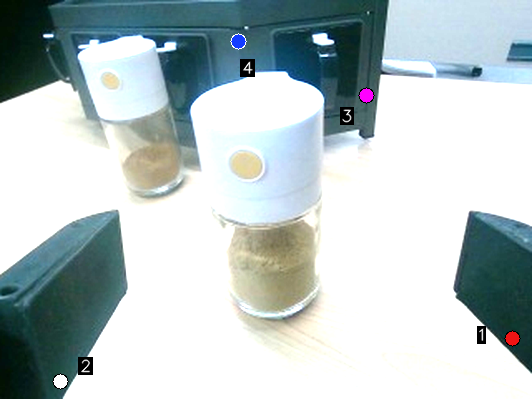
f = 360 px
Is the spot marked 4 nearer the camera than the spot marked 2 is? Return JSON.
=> {"estimate": false}
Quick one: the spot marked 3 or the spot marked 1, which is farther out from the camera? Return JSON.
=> {"estimate": "spot marked 3"}
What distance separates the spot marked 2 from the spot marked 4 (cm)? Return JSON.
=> {"estimate_cm": 29.3}
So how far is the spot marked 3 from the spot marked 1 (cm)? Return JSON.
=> {"estimate_cm": 31.7}
